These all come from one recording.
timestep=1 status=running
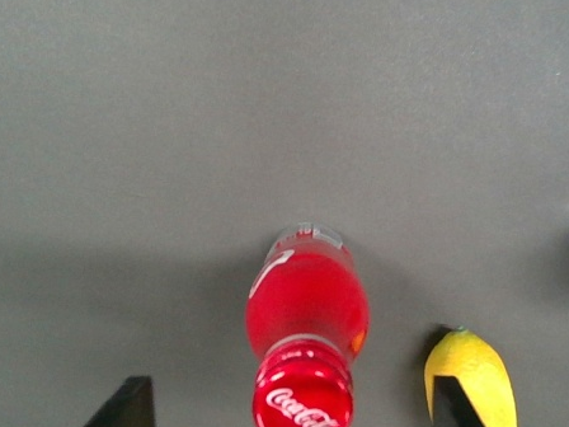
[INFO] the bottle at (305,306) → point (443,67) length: 0.191 meters.
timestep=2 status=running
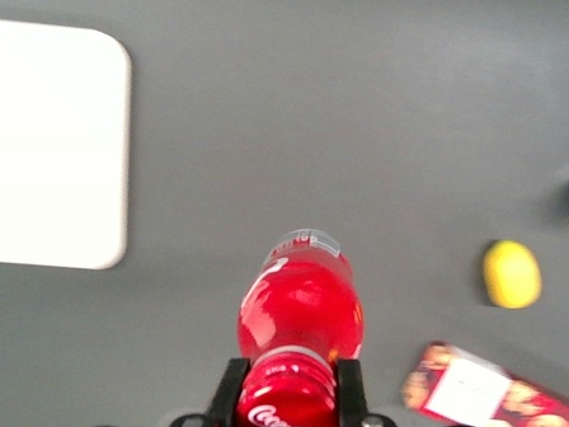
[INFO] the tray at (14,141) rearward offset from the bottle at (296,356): 0.425 meters.
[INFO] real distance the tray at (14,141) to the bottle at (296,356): 0.537 meters.
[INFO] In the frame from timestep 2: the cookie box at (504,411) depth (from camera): 0.577 meters.
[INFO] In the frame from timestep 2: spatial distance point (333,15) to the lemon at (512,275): 0.358 meters.
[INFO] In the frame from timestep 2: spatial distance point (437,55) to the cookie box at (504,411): 0.435 meters.
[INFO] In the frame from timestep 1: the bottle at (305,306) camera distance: 0.180 meters.
